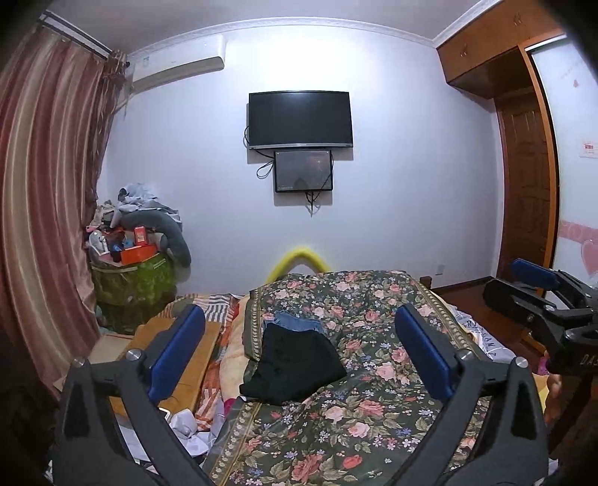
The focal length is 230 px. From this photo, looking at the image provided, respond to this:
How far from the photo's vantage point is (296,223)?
1.682 meters

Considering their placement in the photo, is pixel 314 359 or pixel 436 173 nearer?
pixel 314 359

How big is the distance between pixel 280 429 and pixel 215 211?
1.525 m

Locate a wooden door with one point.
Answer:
[523,187]

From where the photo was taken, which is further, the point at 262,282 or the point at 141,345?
the point at 262,282

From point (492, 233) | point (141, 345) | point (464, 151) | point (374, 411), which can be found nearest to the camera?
point (374, 411)

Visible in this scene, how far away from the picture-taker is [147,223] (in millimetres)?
1355

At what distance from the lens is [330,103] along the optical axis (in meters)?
1.447

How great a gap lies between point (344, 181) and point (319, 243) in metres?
0.500

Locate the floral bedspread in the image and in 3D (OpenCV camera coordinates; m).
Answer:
[374,419], at (0.127, 0.304, 0.289)

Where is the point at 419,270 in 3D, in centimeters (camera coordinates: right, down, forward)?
(107.1, 26.2, 184.8)

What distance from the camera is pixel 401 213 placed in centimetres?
172.0

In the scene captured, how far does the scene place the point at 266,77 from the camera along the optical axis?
142.9cm

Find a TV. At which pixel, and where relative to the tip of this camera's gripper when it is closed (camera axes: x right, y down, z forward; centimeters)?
(301,120), offset (1.1, -88.7, 133.0)

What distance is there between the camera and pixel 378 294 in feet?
2.819

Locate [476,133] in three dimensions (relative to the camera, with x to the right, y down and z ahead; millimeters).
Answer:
(1779, -1081, 1603)

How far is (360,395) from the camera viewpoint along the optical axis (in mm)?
388

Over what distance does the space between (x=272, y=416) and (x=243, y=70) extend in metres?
2.044

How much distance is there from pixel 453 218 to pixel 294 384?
2003mm

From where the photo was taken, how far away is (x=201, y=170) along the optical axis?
1.553m

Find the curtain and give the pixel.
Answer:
[41, 209]
